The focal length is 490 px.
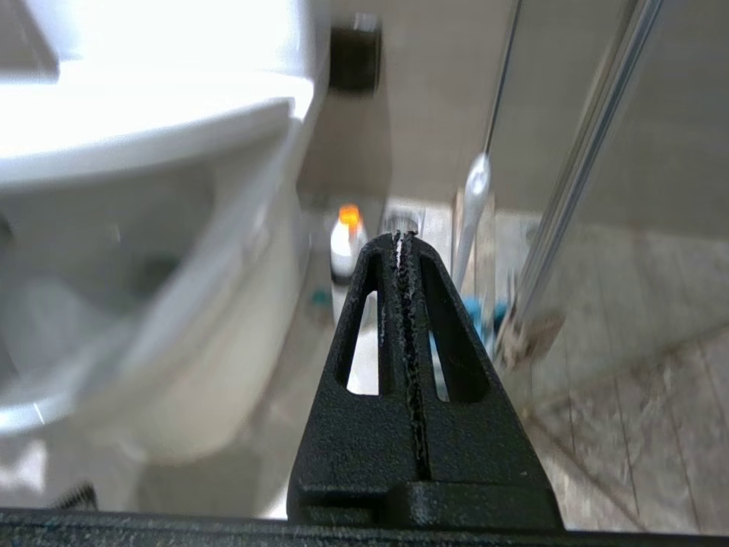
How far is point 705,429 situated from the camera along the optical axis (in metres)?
0.766

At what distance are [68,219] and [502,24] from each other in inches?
28.90

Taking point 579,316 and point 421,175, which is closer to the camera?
point 579,316

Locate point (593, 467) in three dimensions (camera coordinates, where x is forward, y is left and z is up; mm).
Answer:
(726, -338, -287)

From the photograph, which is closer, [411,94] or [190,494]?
[190,494]

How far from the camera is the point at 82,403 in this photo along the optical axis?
40.0 cm

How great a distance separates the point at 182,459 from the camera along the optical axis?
0.717 metres

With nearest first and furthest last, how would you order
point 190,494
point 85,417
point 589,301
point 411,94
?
1. point 85,417
2. point 589,301
3. point 190,494
4. point 411,94

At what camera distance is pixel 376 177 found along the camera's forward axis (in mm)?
1069

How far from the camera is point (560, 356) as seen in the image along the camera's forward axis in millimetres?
654

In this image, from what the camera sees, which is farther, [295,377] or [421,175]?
[421,175]

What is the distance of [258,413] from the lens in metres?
0.785

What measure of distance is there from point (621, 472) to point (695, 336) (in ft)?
0.910

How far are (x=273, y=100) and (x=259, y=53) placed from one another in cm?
14.2

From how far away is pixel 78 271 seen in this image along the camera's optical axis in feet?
2.098

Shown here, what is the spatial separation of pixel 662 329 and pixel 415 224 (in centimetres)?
51.0

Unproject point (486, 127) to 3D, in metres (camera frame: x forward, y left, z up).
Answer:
(0.950, -0.235, 0.283)

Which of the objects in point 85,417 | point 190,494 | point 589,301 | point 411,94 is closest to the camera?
point 85,417

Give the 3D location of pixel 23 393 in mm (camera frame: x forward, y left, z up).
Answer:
(397, 286, -100)

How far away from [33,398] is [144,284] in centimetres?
33.8

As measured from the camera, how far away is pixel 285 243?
70.4 centimetres

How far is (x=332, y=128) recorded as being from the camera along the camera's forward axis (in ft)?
3.247

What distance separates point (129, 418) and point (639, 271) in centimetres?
55.8
